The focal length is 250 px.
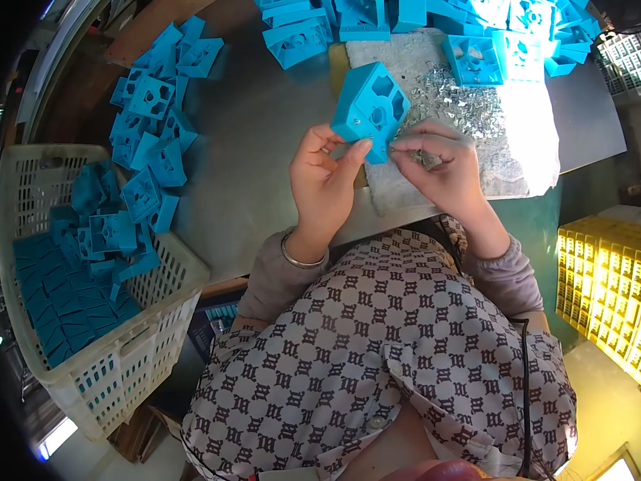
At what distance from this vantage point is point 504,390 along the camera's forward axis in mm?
142

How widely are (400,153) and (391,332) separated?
0.18 m

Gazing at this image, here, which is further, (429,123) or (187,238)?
(187,238)

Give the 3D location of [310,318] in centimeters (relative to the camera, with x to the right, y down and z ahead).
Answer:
(-1.1, 7.8, 23.8)

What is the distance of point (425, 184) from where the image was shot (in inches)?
9.14

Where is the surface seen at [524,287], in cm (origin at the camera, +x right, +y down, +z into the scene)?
(26.7, 6.6, 24.0)

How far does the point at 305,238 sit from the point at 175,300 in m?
0.24

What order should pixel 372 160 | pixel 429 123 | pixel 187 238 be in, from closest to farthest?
1. pixel 429 123
2. pixel 372 160
3. pixel 187 238

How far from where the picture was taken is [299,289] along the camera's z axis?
0.30 m

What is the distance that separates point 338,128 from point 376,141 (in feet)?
0.17

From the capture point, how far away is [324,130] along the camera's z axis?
0.746ft

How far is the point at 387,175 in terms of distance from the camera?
1.100ft

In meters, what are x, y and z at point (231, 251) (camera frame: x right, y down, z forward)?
(-0.170, 0.022, 0.449)

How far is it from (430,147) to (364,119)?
72mm

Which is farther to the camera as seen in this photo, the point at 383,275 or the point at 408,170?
the point at 383,275

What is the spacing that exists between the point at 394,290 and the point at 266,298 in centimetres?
17.0

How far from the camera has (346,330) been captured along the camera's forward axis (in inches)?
9.16

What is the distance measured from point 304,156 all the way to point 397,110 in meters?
0.13

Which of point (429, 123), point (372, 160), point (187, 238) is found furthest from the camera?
point (187, 238)

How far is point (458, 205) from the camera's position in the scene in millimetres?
230

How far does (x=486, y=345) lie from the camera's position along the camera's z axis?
17.9cm

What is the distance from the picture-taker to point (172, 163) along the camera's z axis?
38.4 cm
